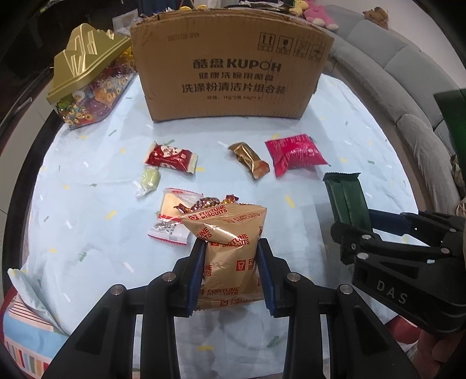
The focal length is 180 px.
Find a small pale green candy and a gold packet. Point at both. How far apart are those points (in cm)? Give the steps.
Small pale green candy: pixel (148, 181), depth ≈ 18.7 cm
Gold packet: pixel (249, 159), depth ≈ 19.8 cm
Gap in the image plane ≈ 11.6 cm
Depth gap = 19.8 - 18.7 = 1.1 cm
Total distance = sqrt(gap in the image plane^2 + depth gap^2) = sqrt(11.6^2 + 1.1^2) = 11.7 cm
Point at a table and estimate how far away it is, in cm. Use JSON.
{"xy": [87, 233], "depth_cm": 16.0}
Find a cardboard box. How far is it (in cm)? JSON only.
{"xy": [229, 73], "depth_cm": 17.5}
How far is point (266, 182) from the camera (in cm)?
20.3
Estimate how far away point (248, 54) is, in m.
0.152
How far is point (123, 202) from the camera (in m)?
0.180
